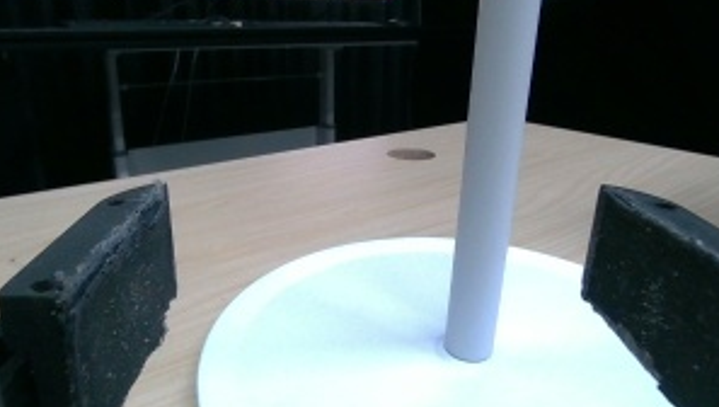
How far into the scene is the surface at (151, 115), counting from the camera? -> 1413 millimeters
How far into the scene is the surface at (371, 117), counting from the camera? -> 1729 millimeters
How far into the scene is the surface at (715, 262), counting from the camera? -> 75 millimeters
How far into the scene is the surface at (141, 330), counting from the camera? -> 84 millimeters
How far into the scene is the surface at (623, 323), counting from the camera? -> 94 millimeters
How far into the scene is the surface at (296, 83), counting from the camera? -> 1574 millimeters
